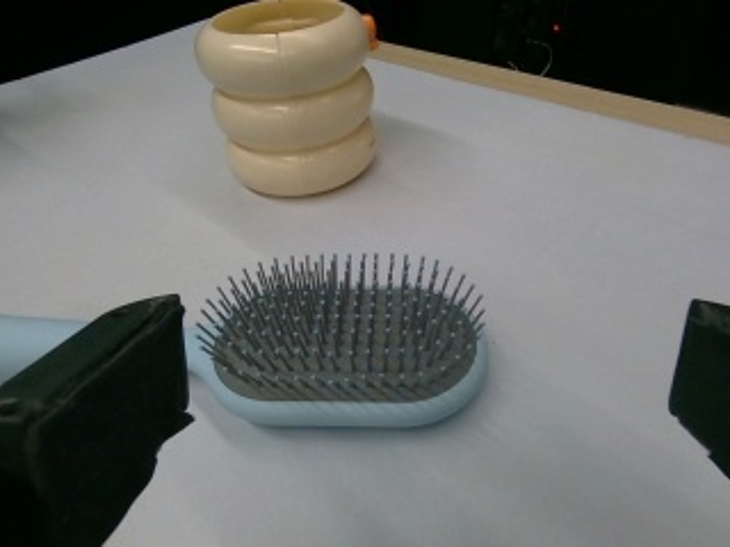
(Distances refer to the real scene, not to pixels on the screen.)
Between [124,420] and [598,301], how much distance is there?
0.22m

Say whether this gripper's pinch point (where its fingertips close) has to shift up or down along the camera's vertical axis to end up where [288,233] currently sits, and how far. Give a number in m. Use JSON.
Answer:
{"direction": "up", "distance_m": 0.030}

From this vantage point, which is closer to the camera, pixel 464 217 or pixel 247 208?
pixel 464 217

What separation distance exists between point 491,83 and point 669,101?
1075 millimetres

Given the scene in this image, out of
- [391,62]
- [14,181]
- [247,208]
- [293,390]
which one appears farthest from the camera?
[391,62]

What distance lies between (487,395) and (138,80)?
0.50 meters

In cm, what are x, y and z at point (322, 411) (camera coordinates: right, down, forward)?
(-1.6, 5.2, 18.8)

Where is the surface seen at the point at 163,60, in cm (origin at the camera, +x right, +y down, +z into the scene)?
(-22.8, -24.2, 56.6)

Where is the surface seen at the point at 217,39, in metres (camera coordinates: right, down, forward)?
(-0.079, -0.126, 0.269)

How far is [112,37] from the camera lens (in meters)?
0.63

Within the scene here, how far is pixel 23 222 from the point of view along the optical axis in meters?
0.33

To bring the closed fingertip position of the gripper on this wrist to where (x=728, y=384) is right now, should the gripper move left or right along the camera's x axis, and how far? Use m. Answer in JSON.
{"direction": "right", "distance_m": 0.044}

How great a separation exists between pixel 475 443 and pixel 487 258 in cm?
10.8

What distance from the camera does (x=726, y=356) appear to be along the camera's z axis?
7.4cm

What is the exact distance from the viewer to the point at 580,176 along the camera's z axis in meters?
0.31

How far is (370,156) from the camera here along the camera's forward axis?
32.9 centimetres

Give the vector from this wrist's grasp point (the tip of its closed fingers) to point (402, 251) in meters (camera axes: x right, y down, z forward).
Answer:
(0.009, -0.018, 0.162)

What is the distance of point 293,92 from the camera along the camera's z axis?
275mm

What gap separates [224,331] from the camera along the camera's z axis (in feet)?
0.70

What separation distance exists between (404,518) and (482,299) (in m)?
0.11

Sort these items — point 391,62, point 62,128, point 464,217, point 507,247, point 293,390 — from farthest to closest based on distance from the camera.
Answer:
point 391,62
point 62,128
point 464,217
point 507,247
point 293,390

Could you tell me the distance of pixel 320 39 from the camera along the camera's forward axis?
26.6 centimetres

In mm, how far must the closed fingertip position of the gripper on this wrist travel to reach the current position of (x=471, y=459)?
97

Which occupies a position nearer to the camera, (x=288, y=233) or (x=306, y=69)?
(x=306, y=69)

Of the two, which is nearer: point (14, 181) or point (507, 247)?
point (507, 247)

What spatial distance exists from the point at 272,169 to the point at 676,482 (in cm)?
25.5

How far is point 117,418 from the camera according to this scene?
69mm
